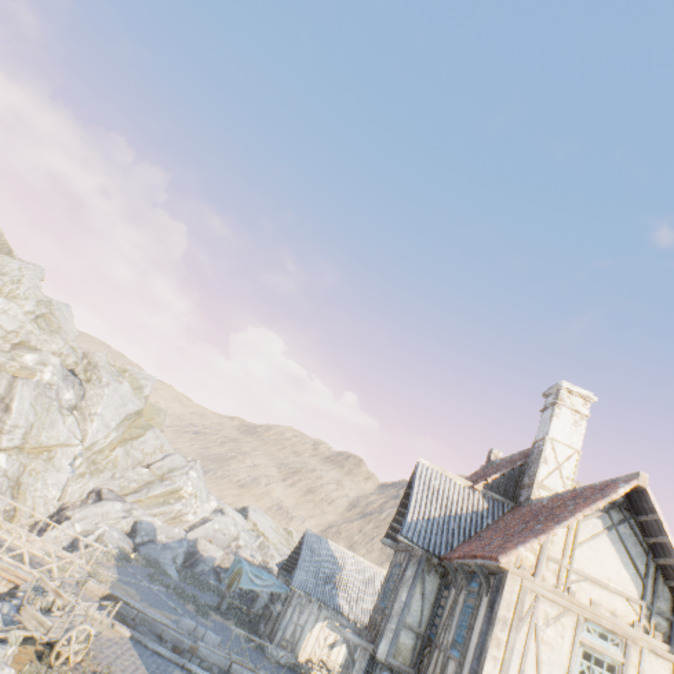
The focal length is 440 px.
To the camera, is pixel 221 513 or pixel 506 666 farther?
pixel 221 513

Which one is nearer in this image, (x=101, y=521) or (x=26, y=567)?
(x=26, y=567)

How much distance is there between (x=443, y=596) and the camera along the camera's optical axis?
1299cm

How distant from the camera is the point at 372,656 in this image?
13.9m

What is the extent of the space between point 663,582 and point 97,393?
41925 mm

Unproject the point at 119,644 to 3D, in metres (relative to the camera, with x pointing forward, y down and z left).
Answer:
(16.61, 10.93, 7.68)

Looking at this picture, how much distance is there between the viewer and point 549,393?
1738cm

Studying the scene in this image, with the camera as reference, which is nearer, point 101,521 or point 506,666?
point 506,666

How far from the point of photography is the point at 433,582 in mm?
13394

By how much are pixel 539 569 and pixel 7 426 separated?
37.0 m

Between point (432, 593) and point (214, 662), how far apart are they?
43.0 ft

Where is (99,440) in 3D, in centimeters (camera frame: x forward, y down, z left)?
(3889, 870, 1991)

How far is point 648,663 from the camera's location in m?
8.79

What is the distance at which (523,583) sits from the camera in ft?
30.6

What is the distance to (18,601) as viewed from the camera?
1539 centimetres

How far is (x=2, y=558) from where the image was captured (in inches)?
717

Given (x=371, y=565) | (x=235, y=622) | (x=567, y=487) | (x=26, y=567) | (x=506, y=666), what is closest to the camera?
(x=506, y=666)

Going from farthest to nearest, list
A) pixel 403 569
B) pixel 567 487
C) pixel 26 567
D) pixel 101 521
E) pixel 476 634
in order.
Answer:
1. pixel 101 521
2. pixel 26 567
3. pixel 567 487
4. pixel 403 569
5. pixel 476 634

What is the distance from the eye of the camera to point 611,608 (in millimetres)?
9278

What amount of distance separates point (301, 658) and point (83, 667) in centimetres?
1513

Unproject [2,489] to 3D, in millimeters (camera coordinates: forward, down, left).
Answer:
(32417, 10583, 23138)

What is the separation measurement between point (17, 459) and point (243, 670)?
23.7m

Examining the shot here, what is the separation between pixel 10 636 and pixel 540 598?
12745 mm
